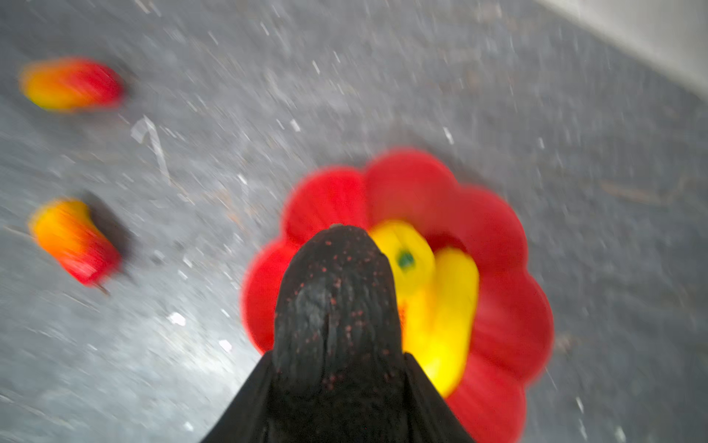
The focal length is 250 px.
3D dist the spot at pixel (624, 89) to the spot at pixel (554, 58):
9.1cm.
the spot at pixel (624, 89) camera distance:
30.1cm.
camera-to-spot at pixel (530, 145) distance:
28.4cm.
the spot at pixel (439, 184) depth:
22.6cm.
the spot at pixel (554, 58) range from camera:
30.1cm.
the spot at pixel (535, 182) camera distance:
27.9cm.
